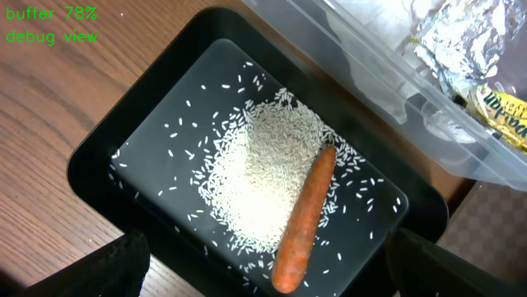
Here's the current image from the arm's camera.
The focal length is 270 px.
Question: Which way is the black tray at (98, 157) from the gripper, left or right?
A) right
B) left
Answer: B) left

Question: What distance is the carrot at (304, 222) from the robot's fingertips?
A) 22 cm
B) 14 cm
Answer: B) 14 cm

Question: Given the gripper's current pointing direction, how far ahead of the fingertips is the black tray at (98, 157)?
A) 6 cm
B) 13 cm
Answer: B) 13 cm

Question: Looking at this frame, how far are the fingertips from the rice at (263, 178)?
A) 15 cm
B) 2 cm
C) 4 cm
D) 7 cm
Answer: A) 15 cm

